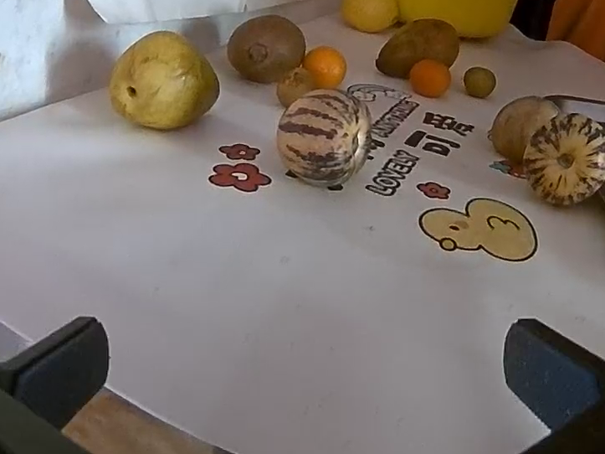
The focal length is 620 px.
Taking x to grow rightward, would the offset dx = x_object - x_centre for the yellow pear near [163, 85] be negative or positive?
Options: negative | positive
negative
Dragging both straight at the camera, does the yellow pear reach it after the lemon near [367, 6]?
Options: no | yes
no
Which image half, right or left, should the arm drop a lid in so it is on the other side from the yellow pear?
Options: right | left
right
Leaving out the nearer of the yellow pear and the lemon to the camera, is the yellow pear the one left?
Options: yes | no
no
